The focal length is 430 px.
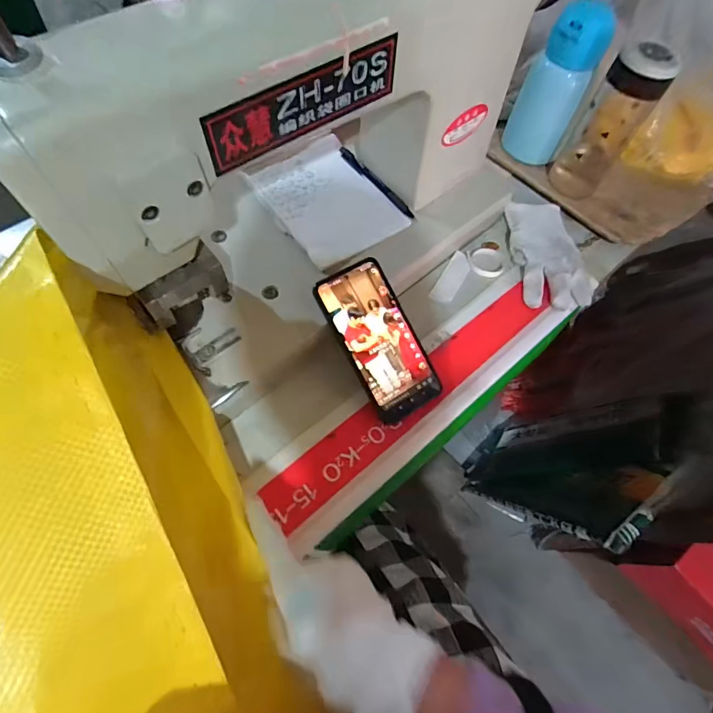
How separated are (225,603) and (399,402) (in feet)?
0.782

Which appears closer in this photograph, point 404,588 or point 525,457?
point 404,588

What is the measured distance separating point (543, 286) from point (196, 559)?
18.65 inches

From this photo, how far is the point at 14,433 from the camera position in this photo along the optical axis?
0.675 ft

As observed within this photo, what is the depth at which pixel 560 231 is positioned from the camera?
57.5 centimetres

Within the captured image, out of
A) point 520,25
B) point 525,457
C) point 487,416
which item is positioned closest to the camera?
point 520,25

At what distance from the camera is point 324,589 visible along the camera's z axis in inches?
11.54

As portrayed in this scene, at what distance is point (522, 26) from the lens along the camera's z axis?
415 mm

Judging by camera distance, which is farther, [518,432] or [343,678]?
[518,432]

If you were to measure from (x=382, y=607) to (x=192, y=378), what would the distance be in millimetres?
257

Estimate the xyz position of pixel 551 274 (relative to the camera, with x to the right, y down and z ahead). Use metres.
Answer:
(0.240, -0.101, 0.526)

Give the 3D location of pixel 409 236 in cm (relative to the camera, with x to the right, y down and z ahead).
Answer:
(6.3, -14.3, 51.1)

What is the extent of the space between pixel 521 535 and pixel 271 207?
1.034 meters

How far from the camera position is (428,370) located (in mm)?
463

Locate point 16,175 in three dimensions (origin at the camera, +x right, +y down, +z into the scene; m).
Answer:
(-0.176, -0.094, 0.223)

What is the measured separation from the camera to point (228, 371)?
420 mm

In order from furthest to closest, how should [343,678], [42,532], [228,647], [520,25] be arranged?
[520,25], [228,647], [343,678], [42,532]

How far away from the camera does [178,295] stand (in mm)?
377

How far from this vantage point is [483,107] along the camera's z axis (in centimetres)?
45.8

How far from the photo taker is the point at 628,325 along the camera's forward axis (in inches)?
38.07

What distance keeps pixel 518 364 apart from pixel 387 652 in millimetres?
337

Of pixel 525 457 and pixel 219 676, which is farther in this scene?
pixel 525 457

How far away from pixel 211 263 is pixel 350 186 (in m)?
0.224
